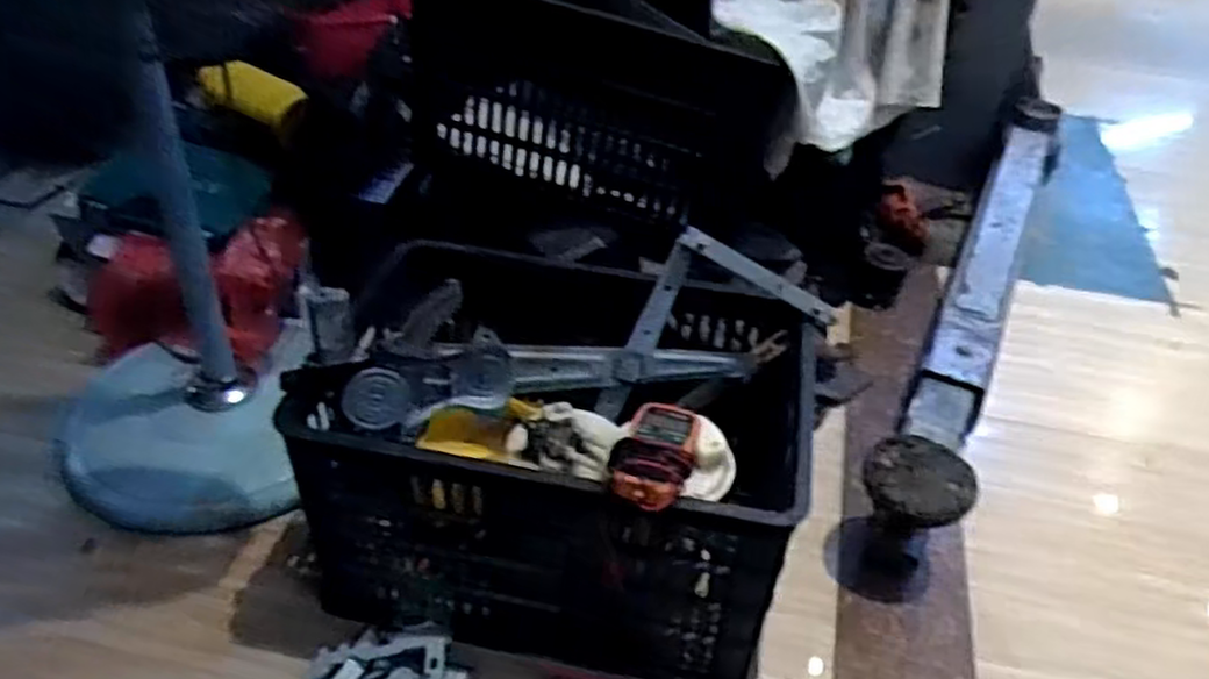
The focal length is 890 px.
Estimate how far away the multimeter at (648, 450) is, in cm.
77.8
